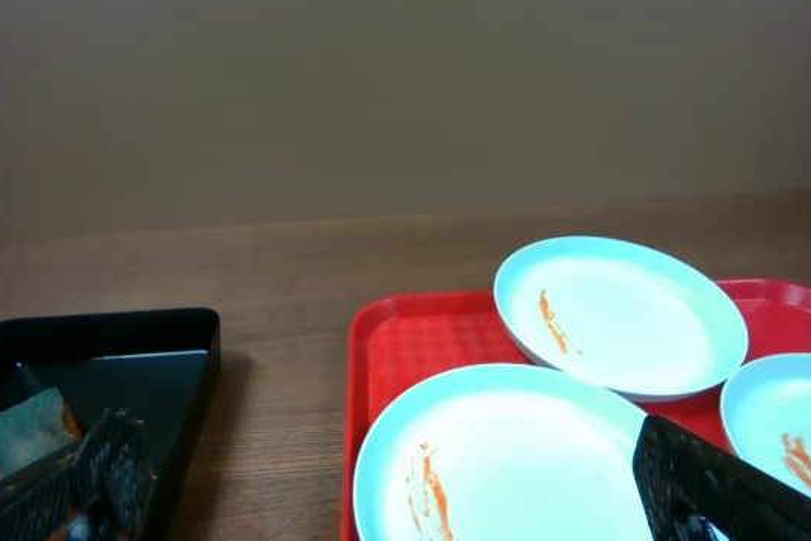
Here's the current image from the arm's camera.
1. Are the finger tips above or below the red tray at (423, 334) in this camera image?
Below.
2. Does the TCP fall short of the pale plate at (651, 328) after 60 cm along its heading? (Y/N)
N.
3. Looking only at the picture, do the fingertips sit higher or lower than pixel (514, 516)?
Higher.
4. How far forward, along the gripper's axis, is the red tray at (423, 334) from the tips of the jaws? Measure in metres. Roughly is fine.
0.27
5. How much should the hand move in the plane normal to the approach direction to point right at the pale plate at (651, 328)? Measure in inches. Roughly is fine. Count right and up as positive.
[8, -5]
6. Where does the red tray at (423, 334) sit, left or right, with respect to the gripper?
right
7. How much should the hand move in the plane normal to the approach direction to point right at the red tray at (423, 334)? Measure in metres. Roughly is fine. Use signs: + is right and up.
[0.03, -0.15]
